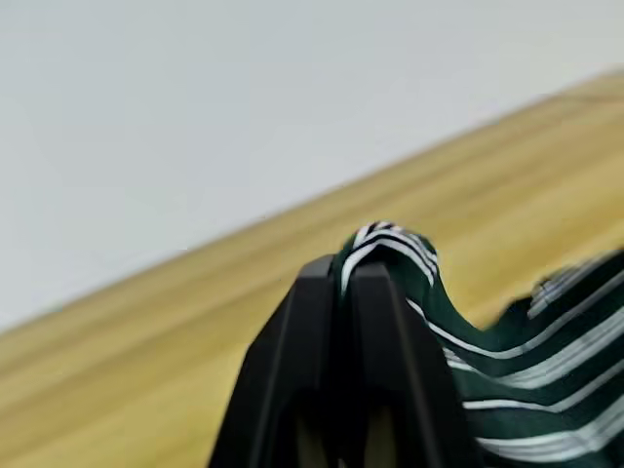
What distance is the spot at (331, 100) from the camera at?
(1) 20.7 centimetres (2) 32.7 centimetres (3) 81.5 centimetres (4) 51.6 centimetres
4
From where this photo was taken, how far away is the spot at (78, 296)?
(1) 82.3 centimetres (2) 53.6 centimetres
2
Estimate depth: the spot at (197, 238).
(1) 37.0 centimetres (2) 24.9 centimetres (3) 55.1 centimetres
3
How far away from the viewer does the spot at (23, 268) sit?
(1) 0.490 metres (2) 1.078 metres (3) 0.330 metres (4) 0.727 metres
1
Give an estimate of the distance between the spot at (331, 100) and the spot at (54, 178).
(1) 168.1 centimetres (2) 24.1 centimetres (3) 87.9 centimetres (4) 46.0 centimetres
4
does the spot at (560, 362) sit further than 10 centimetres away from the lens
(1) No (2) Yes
2
